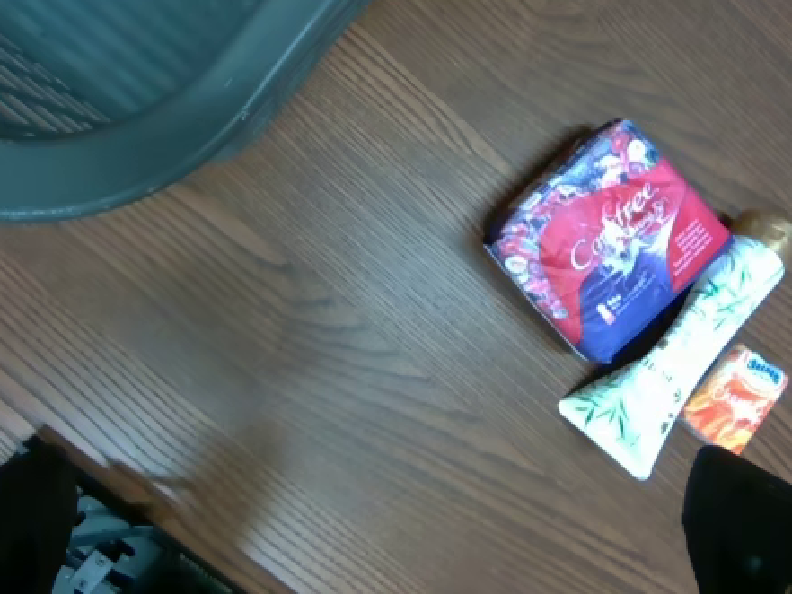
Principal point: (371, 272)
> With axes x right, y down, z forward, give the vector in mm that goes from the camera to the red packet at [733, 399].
(267, 94, 427)
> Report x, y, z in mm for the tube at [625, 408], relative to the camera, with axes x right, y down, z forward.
(177, 94, 404)
